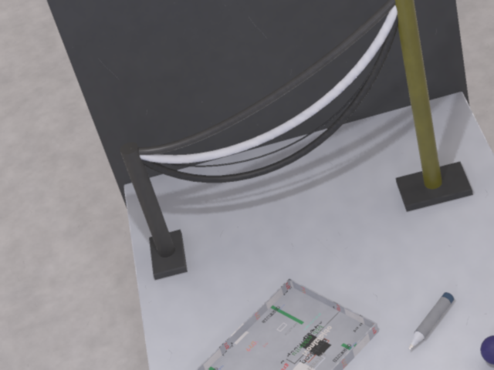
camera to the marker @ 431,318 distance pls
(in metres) Close to 1.91 metres.
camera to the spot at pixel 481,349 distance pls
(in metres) Close to 1.83 metres.
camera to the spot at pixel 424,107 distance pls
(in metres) Close to 2.01 metres.
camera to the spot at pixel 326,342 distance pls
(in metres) Close to 1.94 metres.
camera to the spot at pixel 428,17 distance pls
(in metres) Close to 2.20 metres.
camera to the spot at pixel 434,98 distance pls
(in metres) Close to 2.32 metres.
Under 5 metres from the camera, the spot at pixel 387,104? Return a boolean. true
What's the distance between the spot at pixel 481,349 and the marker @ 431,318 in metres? Roughly 0.10 metres in a straight line.
